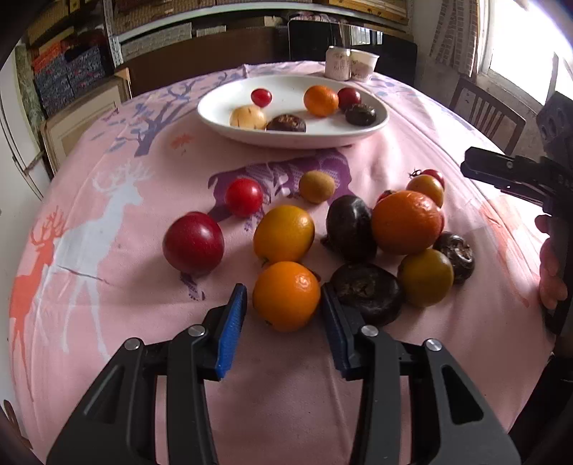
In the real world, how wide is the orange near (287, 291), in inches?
1.3 inches
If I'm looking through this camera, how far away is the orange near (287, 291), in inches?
4.0 inches
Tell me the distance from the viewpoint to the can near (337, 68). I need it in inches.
15.9 inches
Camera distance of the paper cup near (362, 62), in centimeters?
38.5 centimeters
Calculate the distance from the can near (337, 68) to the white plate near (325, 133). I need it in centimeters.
39.7 centimeters
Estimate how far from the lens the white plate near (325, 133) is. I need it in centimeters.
17.6 centimeters
